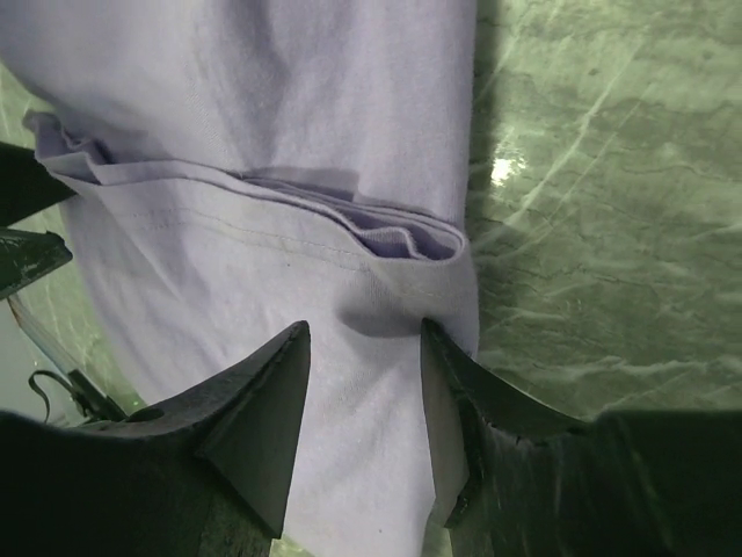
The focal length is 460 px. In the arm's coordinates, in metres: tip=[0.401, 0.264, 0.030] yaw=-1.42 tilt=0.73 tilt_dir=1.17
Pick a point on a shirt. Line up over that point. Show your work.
Shirt: at (290, 139)
Where the gripper would land: (372, 326)
Error right in the picture ≈ -0.033 m
Error up in the picture ≈ 0.057 m
Picture right, in the arm's axes = (cos(yaw), sin(yaw)) = (cos(-1.42), sin(-1.42)) = (0.150, -0.989)
Picture up, in the arm's axes = (-sin(yaw), cos(yaw)) = (0.989, 0.150)
Move = error right × picture right + error up × picture up = -0.033 × (0.150, -0.989) + 0.057 × (0.989, 0.150) = (0.051, 0.041) m
Goal = tip + move = (0.401, 0.264) + (0.051, 0.041) = (0.452, 0.305) m
Distance to move = √(0.051² + 0.041²) = 0.065 m
Lined up before the move (within 0.02 m)? 0.065 ≥ 0.02, so no
